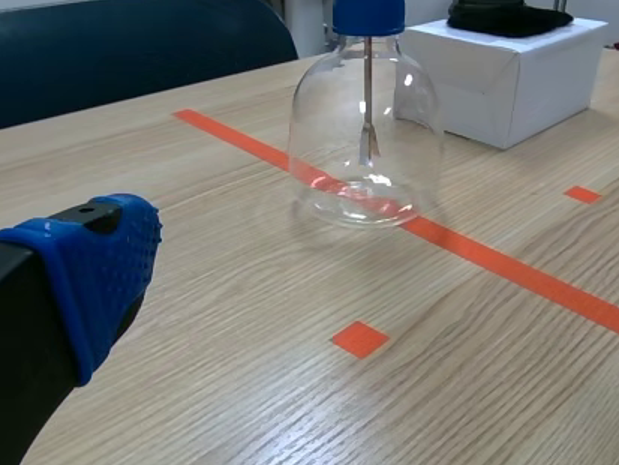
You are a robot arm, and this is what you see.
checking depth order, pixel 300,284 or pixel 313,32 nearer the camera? pixel 300,284
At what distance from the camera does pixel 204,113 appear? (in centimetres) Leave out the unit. 52.7
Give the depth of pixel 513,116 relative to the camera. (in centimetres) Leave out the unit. 43.7
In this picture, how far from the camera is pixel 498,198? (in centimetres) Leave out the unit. 38.3
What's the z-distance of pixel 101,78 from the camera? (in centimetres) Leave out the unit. 58.5
